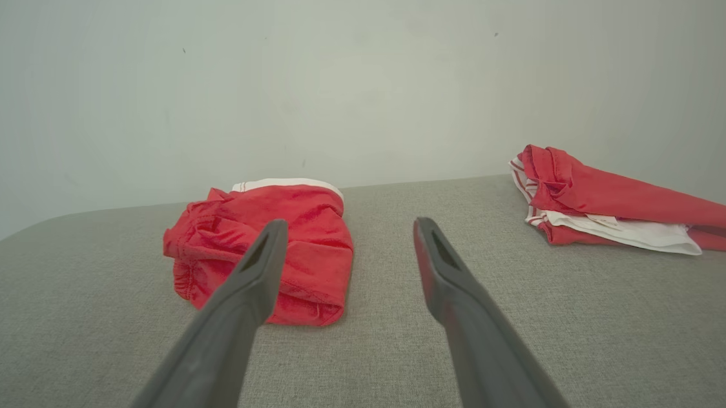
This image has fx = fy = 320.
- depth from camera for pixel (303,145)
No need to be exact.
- approx. 62 cm
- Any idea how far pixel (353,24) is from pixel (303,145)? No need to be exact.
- approx. 24 cm
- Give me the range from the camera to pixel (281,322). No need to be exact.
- approx. 23 cm
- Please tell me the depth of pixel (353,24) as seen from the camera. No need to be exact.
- approx. 51 cm
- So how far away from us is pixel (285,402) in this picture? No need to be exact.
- approx. 19 cm
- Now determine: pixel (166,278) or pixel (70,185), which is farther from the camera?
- pixel (70,185)
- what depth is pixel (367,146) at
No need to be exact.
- approx. 61 cm
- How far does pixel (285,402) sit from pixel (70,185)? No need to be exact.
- approx. 86 cm
